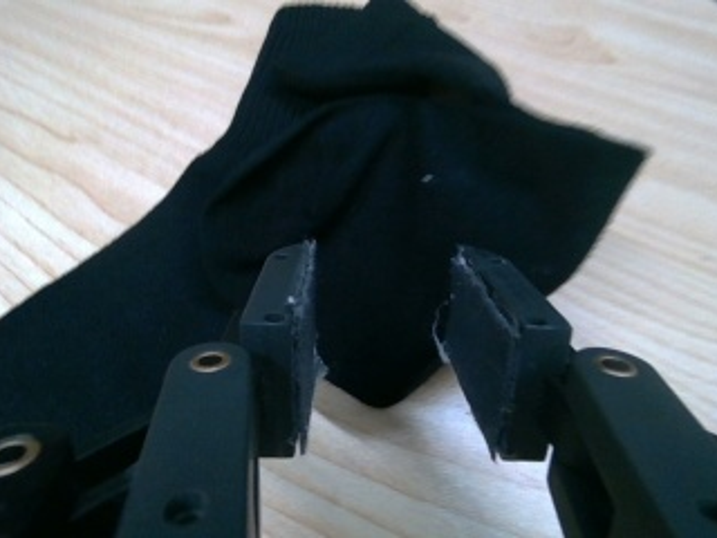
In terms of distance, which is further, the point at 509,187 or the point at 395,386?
the point at 509,187

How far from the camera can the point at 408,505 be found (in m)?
0.12

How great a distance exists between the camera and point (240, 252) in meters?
0.15

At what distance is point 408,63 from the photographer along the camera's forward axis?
0.610 feet

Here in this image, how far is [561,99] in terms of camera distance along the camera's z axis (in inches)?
7.86

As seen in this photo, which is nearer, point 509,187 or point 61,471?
point 61,471

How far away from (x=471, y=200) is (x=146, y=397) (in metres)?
0.11

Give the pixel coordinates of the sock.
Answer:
[397, 191]

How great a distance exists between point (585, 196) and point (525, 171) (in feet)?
0.06

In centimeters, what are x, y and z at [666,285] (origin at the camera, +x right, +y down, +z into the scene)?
(9.6, 0.5, 15.4)

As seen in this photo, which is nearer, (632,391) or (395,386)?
(632,391)

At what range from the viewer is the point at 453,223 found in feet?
0.48

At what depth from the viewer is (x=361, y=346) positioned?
0.12 metres

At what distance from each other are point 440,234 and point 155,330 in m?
0.09

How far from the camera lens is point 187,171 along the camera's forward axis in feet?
0.58

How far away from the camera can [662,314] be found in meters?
0.15

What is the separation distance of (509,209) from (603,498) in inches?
3.95

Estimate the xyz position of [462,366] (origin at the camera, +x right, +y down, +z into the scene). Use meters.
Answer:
(0.020, 0.019, 0.093)
